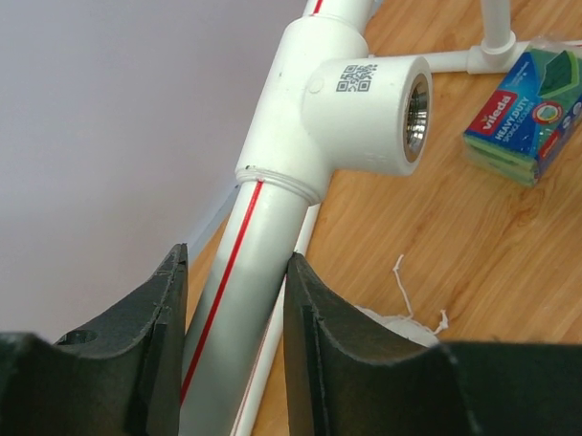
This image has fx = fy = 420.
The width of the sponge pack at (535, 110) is 8.7 cm.
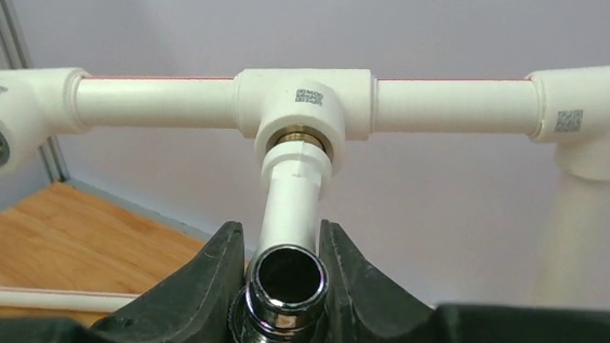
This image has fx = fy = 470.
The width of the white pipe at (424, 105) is 2.2 cm.
